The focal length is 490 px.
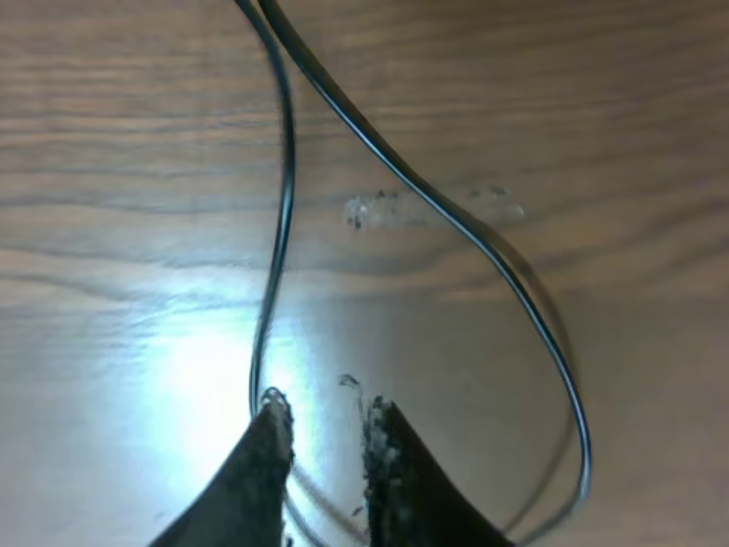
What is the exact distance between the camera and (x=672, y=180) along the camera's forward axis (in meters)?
0.234

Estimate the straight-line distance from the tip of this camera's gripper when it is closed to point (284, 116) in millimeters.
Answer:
156

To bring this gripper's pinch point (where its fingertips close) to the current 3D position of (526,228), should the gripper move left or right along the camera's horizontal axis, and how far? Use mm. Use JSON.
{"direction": "right", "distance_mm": 83}

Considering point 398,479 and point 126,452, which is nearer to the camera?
point 398,479

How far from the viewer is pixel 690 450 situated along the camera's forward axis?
0.933 ft

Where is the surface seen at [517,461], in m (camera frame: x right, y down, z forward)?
(0.083, 0.103, 0.278)

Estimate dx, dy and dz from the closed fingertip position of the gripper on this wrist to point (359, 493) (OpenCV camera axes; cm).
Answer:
(0.6, 8.8, 18.2)

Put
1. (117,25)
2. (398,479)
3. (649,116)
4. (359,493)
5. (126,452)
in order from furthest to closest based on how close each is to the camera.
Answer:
(359,493) → (126,452) → (649,116) → (117,25) → (398,479)

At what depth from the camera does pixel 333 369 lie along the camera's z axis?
250mm

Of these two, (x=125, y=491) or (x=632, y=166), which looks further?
(x=125, y=491)

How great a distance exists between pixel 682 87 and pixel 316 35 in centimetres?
15.8

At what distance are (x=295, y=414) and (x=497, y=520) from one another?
0.136 metres

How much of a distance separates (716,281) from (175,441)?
0.284 meters

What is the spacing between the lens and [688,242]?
24.5 centimetres

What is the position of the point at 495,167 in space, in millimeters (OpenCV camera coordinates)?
(58, -47, 225)

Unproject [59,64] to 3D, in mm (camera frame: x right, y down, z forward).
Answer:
(-128, -88, 194)

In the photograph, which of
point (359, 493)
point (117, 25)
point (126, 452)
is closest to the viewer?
point (117, 25)

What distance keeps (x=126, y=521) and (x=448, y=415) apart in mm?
193

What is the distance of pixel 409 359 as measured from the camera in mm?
252

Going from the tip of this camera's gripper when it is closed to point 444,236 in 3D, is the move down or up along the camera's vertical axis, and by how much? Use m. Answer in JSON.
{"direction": "up", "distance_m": 0.052}

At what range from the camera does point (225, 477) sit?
0.070 metres

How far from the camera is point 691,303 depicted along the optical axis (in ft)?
0.838

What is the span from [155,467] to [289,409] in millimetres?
83

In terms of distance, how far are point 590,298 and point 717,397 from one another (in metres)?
0.095

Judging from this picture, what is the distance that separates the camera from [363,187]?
222 mm

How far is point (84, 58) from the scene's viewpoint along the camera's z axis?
0.194 m
